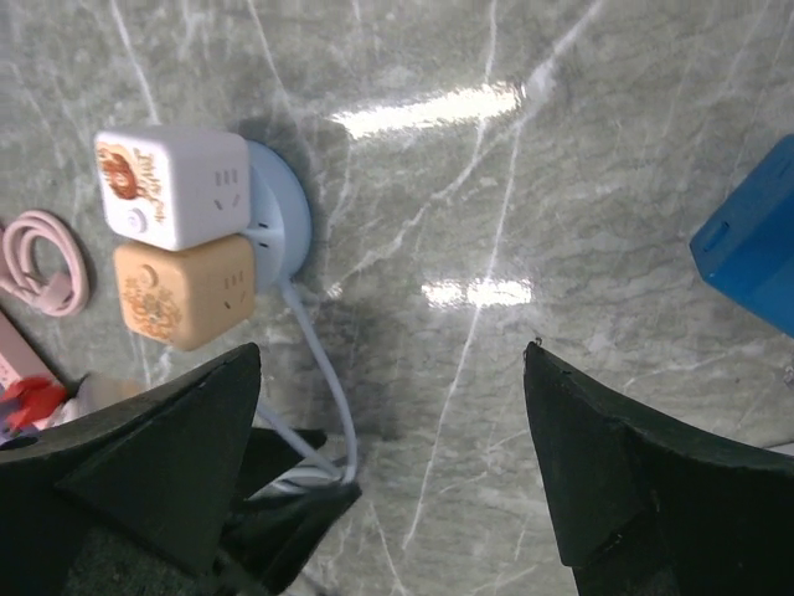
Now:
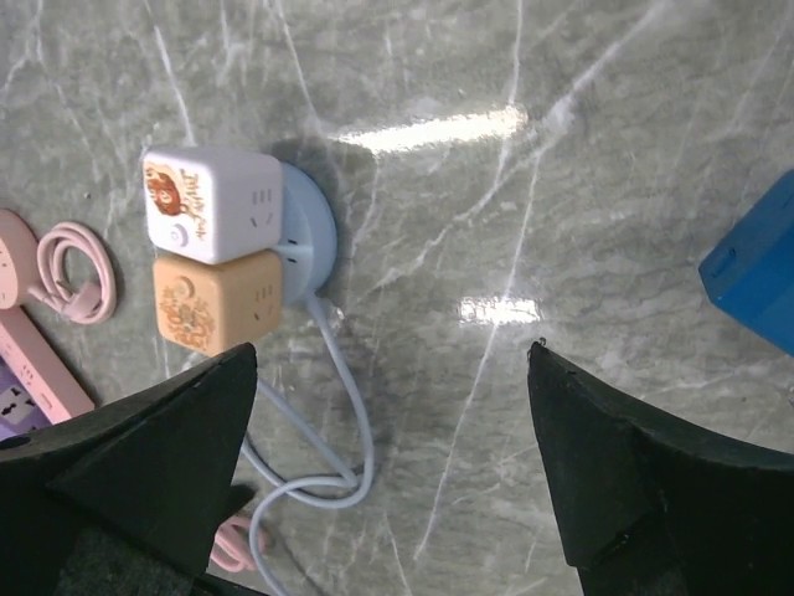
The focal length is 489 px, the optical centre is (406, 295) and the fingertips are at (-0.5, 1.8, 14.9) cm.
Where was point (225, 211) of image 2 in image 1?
[185, 193]
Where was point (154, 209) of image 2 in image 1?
[110, 193]
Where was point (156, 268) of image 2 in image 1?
[118, 257]
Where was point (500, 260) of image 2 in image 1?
[481, 239]
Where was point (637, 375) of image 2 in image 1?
[625, 358]
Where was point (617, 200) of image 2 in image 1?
[603, 172]
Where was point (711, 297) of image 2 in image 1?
[703, 274]
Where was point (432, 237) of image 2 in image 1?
[409, 217]
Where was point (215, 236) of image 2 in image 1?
[175, 220]
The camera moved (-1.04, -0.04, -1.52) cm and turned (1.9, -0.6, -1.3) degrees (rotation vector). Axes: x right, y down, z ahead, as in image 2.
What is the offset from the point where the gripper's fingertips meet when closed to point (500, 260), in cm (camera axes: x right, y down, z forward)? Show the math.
In image 1: (481, 239)
Lens distortion: small
Without the rotation = (481, 239) rotated by (-1.9, 0.6, 1.3) degrees = (487, 257)
Shift in x = 487 - 500 = -13 px
Pixels from centre = 487 - 406 = 81 px
Depth = (focal length · move right - pixels from centre · move ahead) / shift = (489 · (-1.04) - 81 · (-1.52)) / (-13) = (-508.56 - (-123.12)) / (-13) = -385.44 / (-13) = 29.6 cm
Right of the camera = (x - centre x) · depth / focal length = (500 - 406) · 29.6 / 489 = 5.7 cm
Down from the camera = (y - centre y) · depth / focal length = (260 - 295) · 29.6 / 489 = -2.1 cm
From the fingertips = (right, down, depth) - fingertips = (5.7, -2.1, 29.6) - (-0.5, 1.8, 14.9) = (6.2, -3.9, 14.7) cm
Between the fingers? no
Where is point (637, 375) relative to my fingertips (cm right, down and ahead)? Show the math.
In image 1: (625, 358)
Lens distortion: small
Without the rotation = (625, 358) rotated by (-1.9, 0.6, 1.3) degrees = (631, 380)
Shift in x = 631 - 637 = -6 px, too small to triangulate
Depth by eye ≈ 27.8 cm
Right of the camera = (x - centre x) · depth / focal length = (637 - 406) · 27.8 / 489 = 13.1 cm
Down from the camera = (y - centre y) · depth / focal length = (375 - 295) · 27.8 / 489 = 4.5 cm
From the fingertips = (right, down, depth) - fingertips = (13.1, 4.5, 27.8) - (-0.5, 1.8, 14.9) = (13.6, 2.7, 12.9) cm
Between the fingers? no
